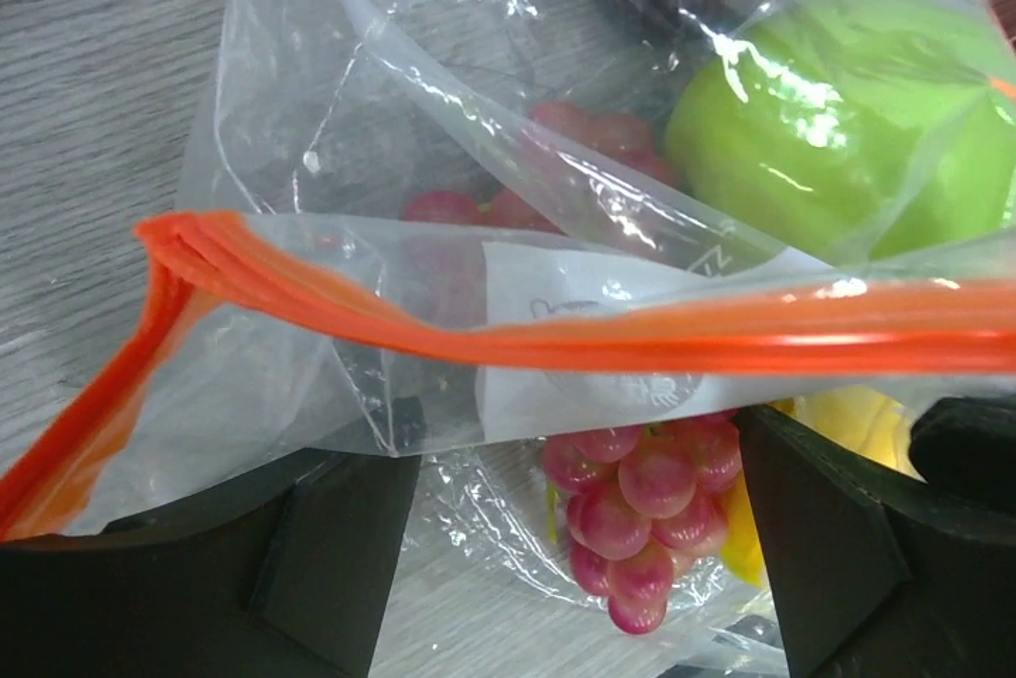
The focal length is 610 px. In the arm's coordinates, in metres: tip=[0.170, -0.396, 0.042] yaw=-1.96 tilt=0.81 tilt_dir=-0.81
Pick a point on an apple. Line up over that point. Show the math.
Apple: at (845, 134)
Where the gripper would land: (576, 415)
Gap right in the image ≈ 0.045 m
Gap up in the image ≈ 0.064 m
Image right, in the arm's axes = (cos(yaw), sin(yaw)) = (cos(-1.96), sin(-1.96)) = (-0.379, -0.925)
Image up, in the arm's axes = (-sin(yaw), cos(yaw)) = (0.925, -0.379)
Move = gap right * image right + gap up * image up = 0.045 * (-0.379, -0.925) + 0.064 * (0.925, -0.379) = (0.042, -0.066) m
New position = tip + move = (0.170, -0.396) + (0.042, -0.066) = (0.212, -0.462) m
Length of the move = sqrt(0.042^2 + (-0.066)^2) = 0.078 m
Lined up before the move (within 0.02 m)? 0.078 >= 0.02, so no
